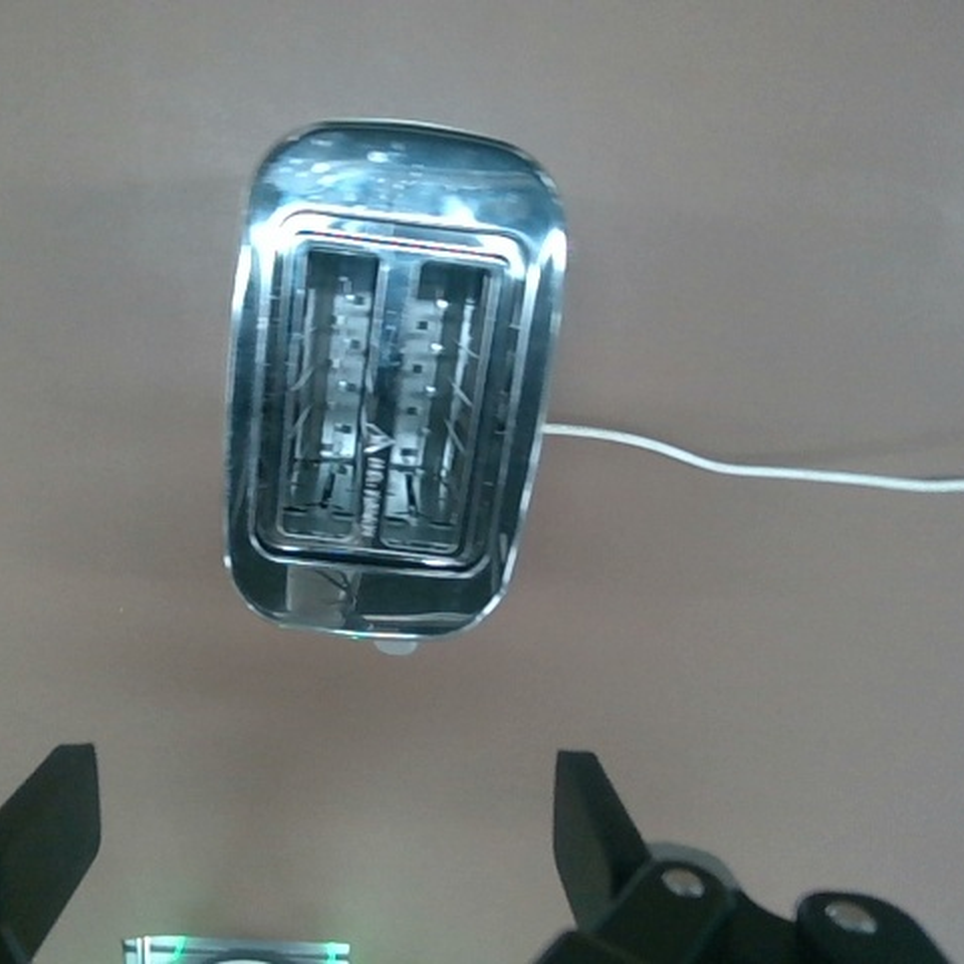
the toaster @ (390, 472) left-right relation to gripper	right
the toaster @ (390, 472) depth (from camera)	38.5 cm
